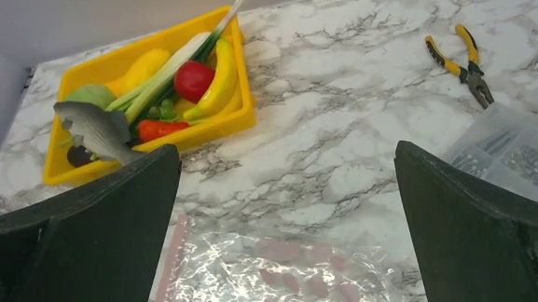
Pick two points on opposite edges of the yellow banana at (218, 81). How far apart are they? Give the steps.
Real size ≈ 12.5 cm
Edge pixels: (202, 116), (234, 49)
Apparent size = √((234 - 202)² + (116 - 49)²) = 74 px
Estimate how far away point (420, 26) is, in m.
0.608
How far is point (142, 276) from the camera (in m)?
0.113
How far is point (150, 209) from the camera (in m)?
0.119
